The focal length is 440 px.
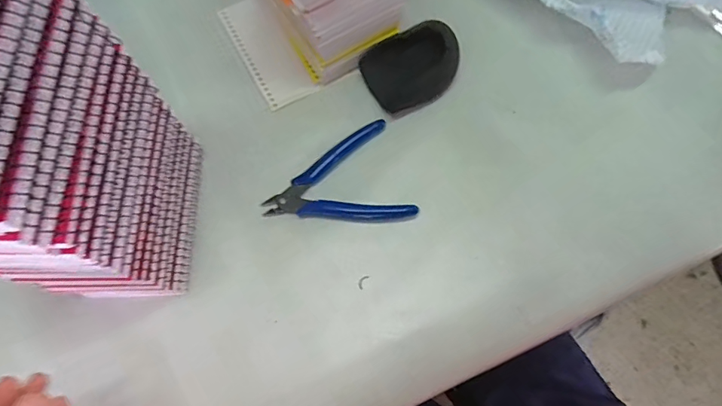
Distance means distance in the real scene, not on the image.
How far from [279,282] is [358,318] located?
69 millimetres

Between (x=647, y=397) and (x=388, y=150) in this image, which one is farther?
(x=647, y=397)

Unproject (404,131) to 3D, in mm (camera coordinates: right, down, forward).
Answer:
(38, -63, 384)

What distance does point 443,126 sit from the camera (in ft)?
1.263

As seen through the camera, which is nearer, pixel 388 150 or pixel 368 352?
pixel 368 352

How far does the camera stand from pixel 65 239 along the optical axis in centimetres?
22.0

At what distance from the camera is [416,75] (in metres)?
0.388

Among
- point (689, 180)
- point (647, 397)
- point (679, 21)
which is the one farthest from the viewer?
point (647, 397)

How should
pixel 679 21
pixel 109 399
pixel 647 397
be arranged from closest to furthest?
pixel 109 399, pixel 679 21, pixel 647 397

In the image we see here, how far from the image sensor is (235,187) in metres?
0.370

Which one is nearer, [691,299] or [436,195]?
[436,195]

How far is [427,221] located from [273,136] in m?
0.152

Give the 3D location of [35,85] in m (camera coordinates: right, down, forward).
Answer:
(-0.149, -0.054, 0.202)

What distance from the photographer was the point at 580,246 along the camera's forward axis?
35.2 cm

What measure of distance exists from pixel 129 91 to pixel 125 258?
10.4 cm

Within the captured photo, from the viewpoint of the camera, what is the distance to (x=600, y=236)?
354 millimetres

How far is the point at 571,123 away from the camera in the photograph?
378mm

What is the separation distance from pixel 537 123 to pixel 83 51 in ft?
1.102

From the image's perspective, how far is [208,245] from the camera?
361 millimetres

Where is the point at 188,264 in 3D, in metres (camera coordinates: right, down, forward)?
(-0.139, 0.049, 0.353)

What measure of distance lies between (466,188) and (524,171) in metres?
0.054

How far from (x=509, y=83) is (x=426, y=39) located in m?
0.083

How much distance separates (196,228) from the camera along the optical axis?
0.366 m
